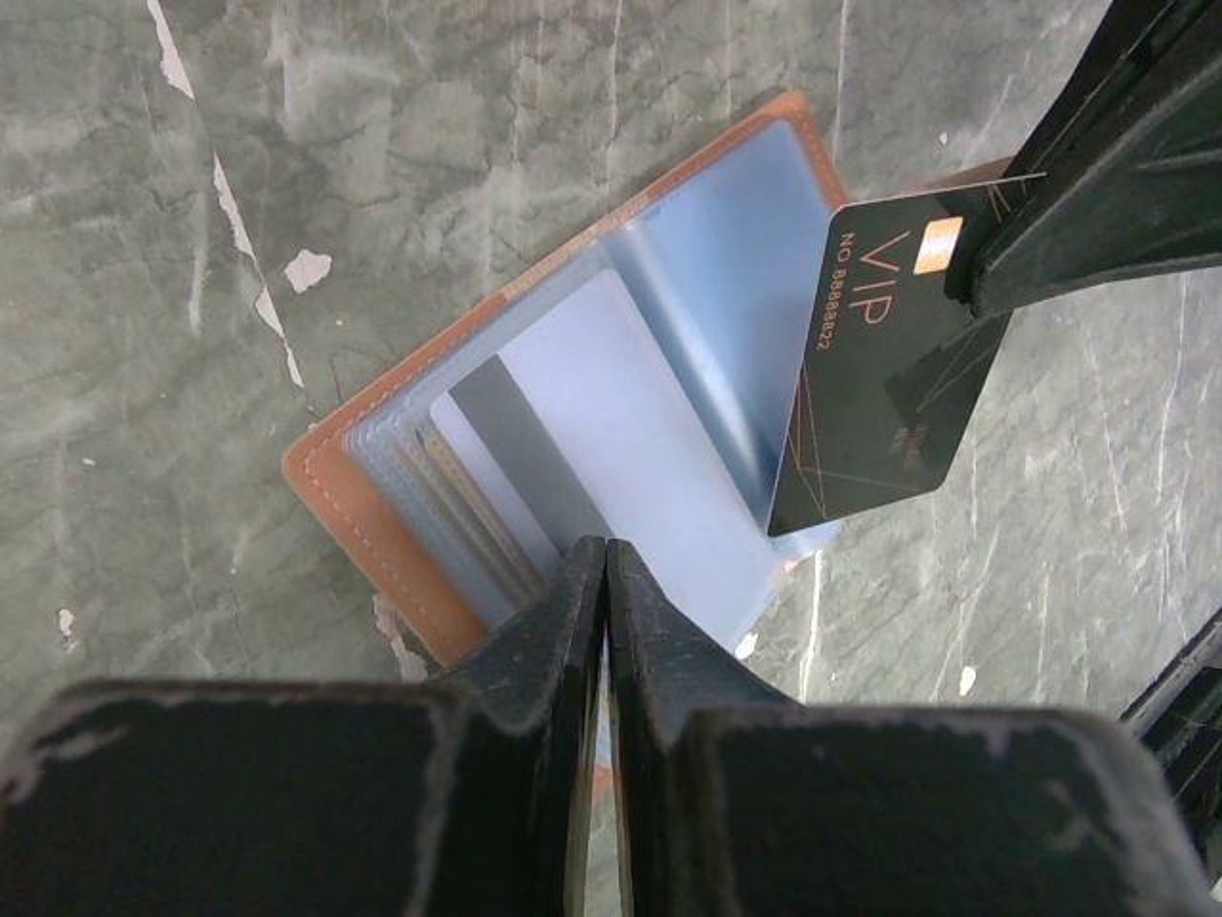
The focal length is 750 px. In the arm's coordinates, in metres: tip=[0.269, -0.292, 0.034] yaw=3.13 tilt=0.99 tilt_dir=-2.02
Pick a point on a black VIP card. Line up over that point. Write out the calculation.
Black VIP card: at (879, 373)
Spot straight below the gripper: (556, 544)
Error right in the picture ≈ 0.054 m
Error up in the picture ≈ 0.038 m
Picture right, in the arm's axes = (cos(yaw), sin(yaw)) = (cos(3.13), sin(3.13)) = (-1.000, 0.012)
Picture up, in the arm's axes = (-sin(yaw), cos(yaw)) = (-0.012, -1.000)
Move = error right × picture right + error up × picture up = 0.054 × (-1.000, 0.012) + 0.038 × (-0.012, -1.000) = (-0.054, -0.037) m
Target = tip + move = (0.269, -0.292) + (-0.054, -0.037) = (0.215, -0.329) m
Distance to move = √((-0.054)² + (-0.037)²) = 0.065 m
Already lined up (within 0.02 m)? 0.065 ≥ 0.02, so no
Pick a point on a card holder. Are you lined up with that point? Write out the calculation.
Card holder: at (659, 325)
Spot straight below the gripper: (556, 544)
Error right in the picture ≈ 0.018 m
Error up in the picture ≈ 0.049 m
Picture right, in the arm's axes = (cos(yaw), sin(yaw)) = (cos(3.13), sin(3.13)) = (-1.000, 0.012)
Picture up, in the arm's axes = (-sin(yaw), cos(yaw)) = (-0.012, -1.000)
Move = error right × picture right + error up × picture up = 0.018 × (-1.000, 0.012) + 0.049 × (-0.012, -1.000) = (-0.019, -0.049) m
Target = tip + move = (0.269, -0.292) + (-0.019, -0.049) = (0.250, -0.341) m
Distance to move = √((-0.019)² + (-0.049)²) = 0.053 m
Lined up (within 0.02 m)? 0.053 ≥ 0.02, so no
